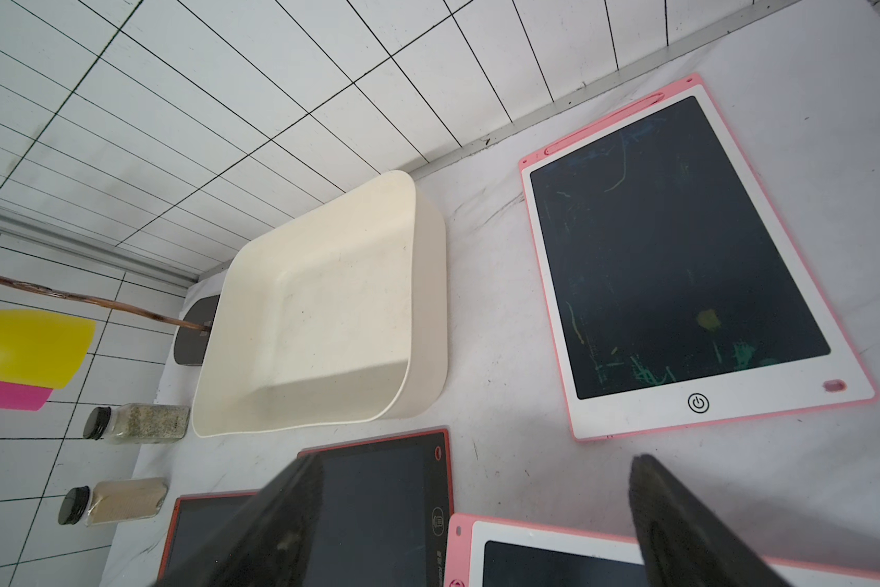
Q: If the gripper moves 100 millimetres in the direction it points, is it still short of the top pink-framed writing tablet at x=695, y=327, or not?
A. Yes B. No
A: A
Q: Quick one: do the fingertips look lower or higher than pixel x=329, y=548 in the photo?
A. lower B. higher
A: B
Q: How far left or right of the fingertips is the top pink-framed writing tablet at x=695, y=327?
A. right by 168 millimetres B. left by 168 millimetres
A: A
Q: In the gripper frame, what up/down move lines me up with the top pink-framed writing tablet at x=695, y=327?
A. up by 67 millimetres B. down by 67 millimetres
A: B
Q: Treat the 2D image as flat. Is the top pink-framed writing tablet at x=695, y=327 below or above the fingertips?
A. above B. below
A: A
